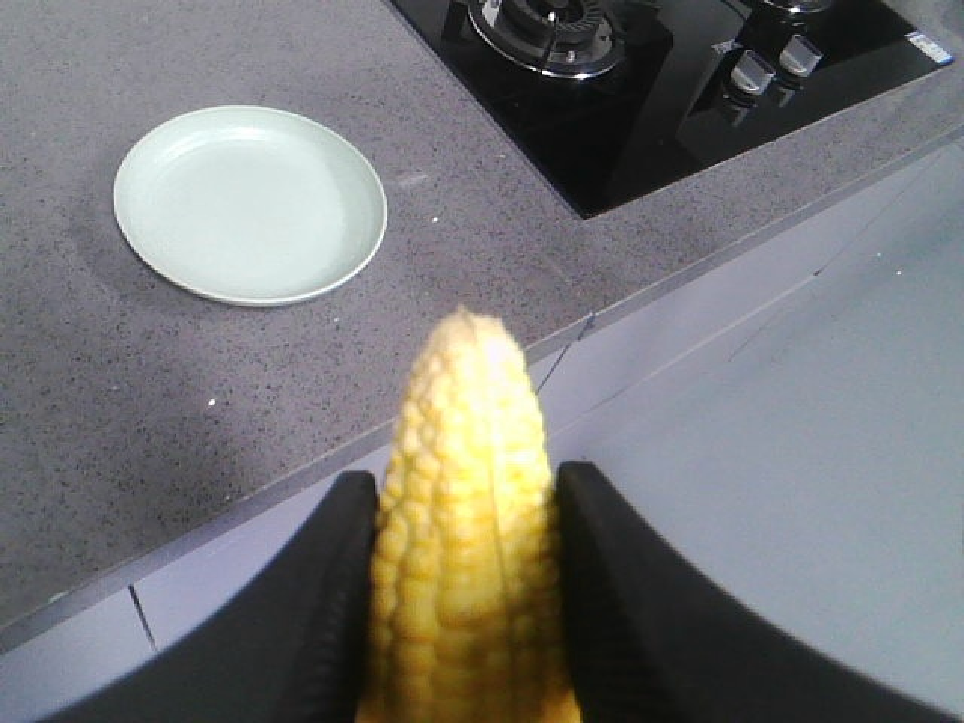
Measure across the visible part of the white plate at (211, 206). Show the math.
Physical span ≈ 19.1 cm
Endpoints: (115, 206), (386, 206)
Apparent span = 386 - 115 = 271 px
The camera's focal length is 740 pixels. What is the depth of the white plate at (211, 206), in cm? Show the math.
Depth = focal length * physical span / apparent span = 740 * 19.1 / 271 = 52.2 cm
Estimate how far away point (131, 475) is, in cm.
43.8
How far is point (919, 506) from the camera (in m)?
1.598
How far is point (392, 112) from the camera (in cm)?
67.3
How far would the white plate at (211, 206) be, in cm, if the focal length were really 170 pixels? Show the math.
Depth = focal length * physical span / apparent span = 170 * 19.1 / 271 = 12.0 cm
